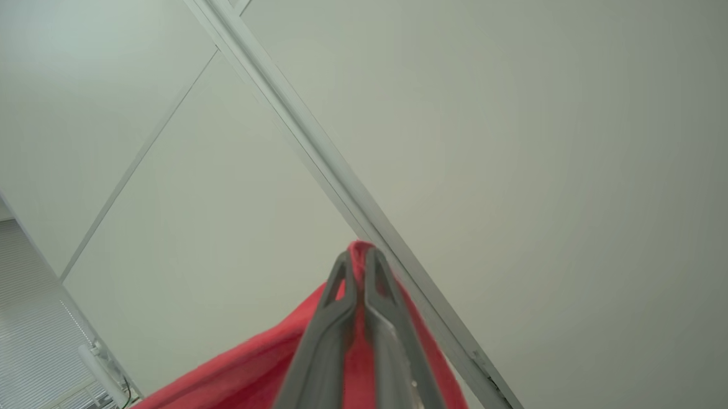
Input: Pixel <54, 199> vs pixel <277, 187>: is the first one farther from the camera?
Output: yes
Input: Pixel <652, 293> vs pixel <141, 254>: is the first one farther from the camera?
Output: no
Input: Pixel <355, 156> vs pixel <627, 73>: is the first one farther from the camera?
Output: yes
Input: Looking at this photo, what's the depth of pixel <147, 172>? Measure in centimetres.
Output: 71.5
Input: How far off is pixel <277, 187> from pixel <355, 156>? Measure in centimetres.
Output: 17.4
